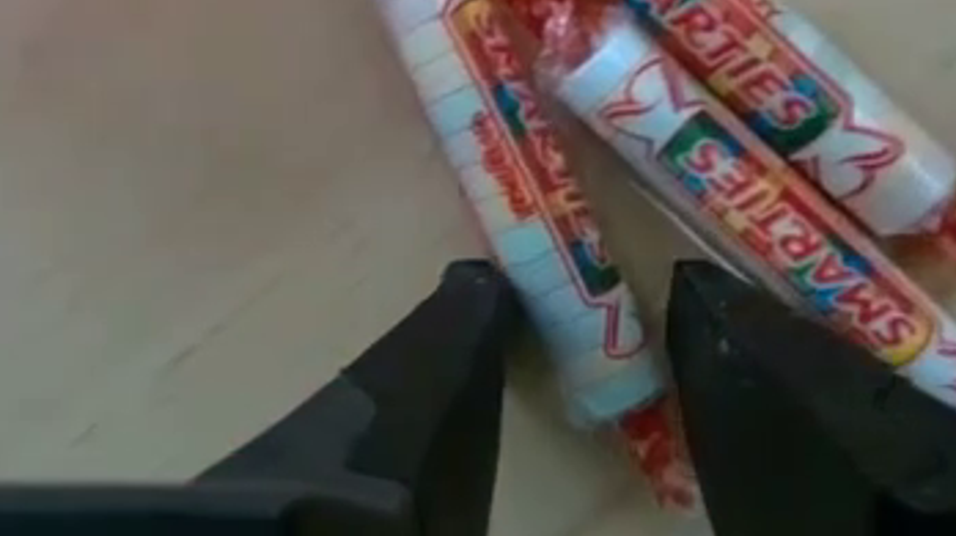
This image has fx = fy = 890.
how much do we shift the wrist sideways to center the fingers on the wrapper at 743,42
That's 0.6 inches to the right.

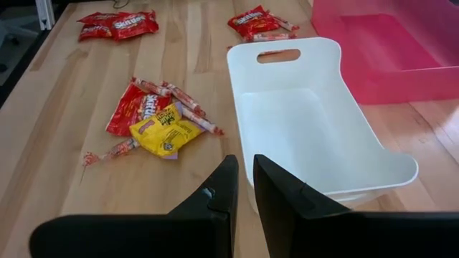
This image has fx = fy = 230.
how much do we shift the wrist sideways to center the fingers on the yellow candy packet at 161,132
That's 3.6 inches to the left.

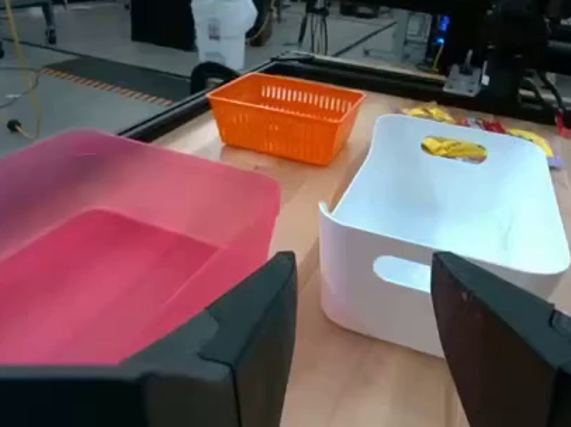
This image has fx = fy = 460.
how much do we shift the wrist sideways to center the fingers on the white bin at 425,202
That's 3.2 inches to the right.

